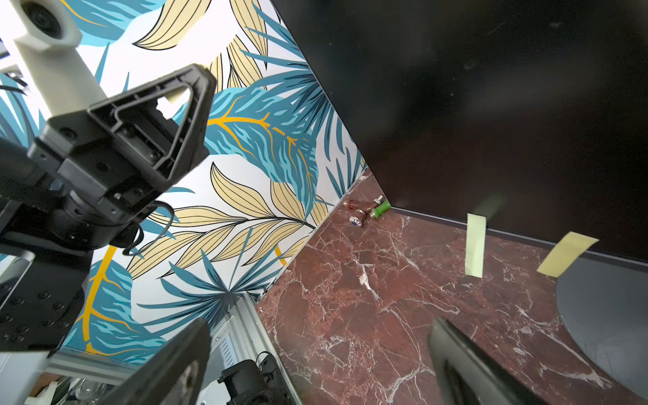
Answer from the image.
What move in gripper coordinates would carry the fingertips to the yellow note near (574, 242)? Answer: 254 mm right, 49 mm down, 124 mm forward
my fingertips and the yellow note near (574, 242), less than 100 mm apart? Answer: no
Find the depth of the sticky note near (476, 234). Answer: 285 mm
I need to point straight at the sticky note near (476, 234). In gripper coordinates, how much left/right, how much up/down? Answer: 196 mm right, 76 mm down
